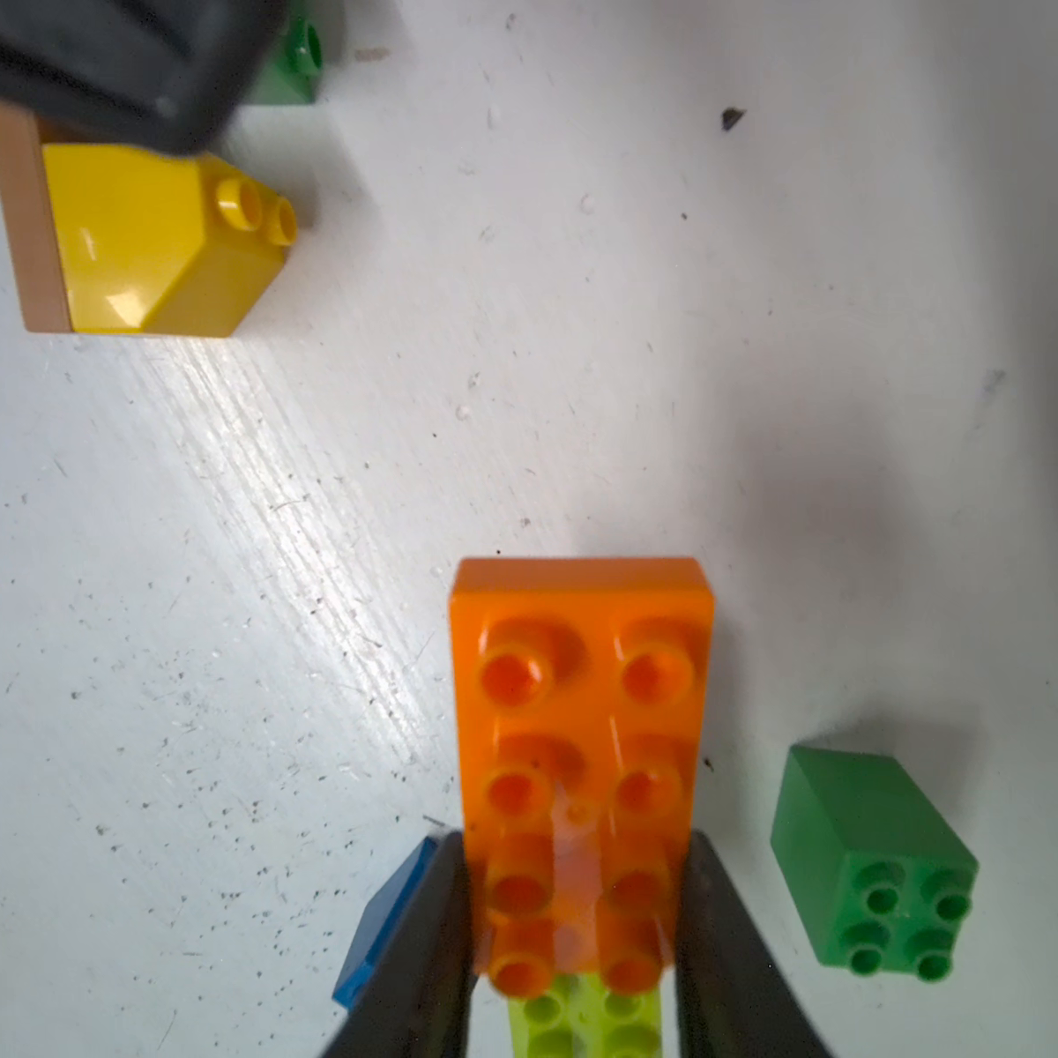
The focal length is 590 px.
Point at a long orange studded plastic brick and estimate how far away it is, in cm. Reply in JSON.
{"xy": [581, 696], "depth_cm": 7.7}
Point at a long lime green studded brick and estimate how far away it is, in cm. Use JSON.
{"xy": [585, 1022], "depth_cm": 9.3}
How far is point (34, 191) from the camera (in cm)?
11.0
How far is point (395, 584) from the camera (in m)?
0.162
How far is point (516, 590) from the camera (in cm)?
7.4
